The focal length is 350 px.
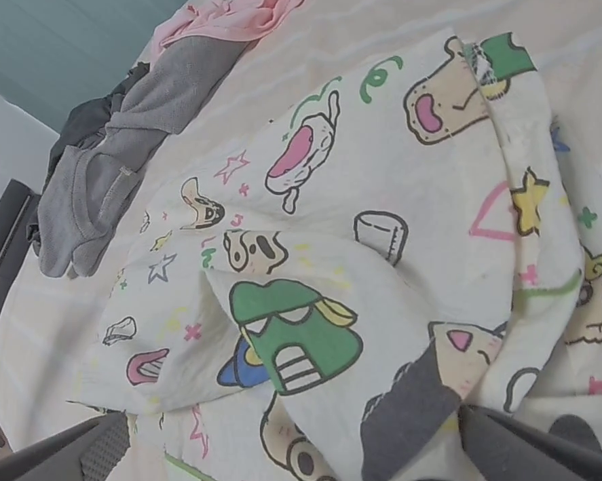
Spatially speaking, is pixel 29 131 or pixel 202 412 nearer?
pixel 202 412

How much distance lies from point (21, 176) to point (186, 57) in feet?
7.443

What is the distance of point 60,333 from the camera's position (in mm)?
388

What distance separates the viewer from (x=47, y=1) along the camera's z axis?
4.153ft

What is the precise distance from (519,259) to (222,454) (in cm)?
14.2

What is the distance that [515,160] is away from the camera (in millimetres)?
107

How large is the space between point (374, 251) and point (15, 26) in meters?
2.297

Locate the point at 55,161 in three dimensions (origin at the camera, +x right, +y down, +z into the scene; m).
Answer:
(-0.481, -0.156, 0.590)

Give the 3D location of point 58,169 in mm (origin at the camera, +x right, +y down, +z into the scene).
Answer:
(-332, -98, 414)

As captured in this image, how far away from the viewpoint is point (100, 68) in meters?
1.649

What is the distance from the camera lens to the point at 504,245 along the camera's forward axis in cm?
10.4

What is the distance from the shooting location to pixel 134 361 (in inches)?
7.01

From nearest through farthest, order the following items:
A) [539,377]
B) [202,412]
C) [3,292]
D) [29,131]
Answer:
1. [539,377]
2. [202,412]
3. [3,292]
4. [29,131]

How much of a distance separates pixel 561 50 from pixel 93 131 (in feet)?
2.352

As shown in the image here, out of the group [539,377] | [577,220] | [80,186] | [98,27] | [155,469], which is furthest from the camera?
[98,27]

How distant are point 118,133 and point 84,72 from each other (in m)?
1.741

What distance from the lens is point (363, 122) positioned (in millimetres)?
146

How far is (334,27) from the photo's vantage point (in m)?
0.305

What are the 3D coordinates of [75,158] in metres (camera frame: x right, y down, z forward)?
(-0.298, -0.110, 0.408)

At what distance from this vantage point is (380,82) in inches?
5.52

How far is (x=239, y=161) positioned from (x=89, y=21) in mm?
1869

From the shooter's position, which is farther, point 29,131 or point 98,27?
point 29,131

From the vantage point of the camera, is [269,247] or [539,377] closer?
[539,377]
